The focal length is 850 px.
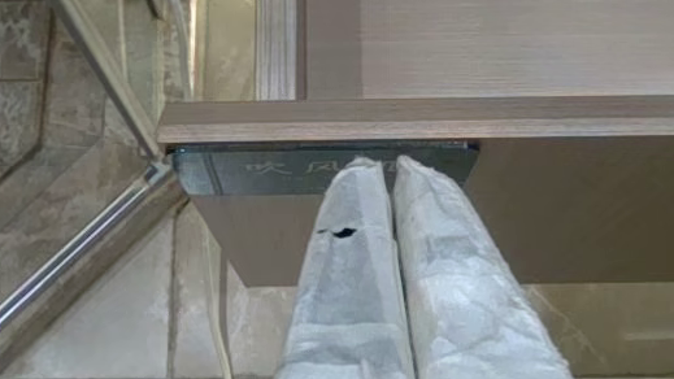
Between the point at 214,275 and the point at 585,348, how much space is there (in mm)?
298

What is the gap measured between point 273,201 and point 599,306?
1.438ft

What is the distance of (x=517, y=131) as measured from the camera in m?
0.260

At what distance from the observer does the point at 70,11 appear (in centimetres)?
46.3

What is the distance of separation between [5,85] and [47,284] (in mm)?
191

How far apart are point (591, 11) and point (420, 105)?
0.827 feet

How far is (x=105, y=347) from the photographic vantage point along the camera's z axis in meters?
0.660

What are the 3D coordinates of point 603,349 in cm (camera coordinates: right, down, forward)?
(21.1, 12.9, 67.7)

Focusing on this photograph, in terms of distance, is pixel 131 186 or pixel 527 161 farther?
pixel 131 186

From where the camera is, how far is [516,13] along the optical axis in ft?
1.580

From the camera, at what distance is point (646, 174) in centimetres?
28.8

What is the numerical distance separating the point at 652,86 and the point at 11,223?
19.01 inches

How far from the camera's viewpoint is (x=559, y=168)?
281 millimetres

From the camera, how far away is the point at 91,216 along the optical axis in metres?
0.660

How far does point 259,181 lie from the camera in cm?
28.1

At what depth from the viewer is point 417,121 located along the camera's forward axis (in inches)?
10.36

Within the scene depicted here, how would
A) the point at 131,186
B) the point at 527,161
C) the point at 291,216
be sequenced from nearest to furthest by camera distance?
the point at 527,161 → the point at 291,216 → the point at 131,186

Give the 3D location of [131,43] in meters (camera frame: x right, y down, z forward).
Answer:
(-0.164, -0.114, 0.668)

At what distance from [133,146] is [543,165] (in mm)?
467

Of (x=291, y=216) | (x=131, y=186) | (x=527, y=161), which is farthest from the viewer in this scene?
(x=131, y=186)

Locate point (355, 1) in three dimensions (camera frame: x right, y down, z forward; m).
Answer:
(0.009, -0.105, 0.481)

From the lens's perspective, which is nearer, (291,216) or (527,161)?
(527,161)
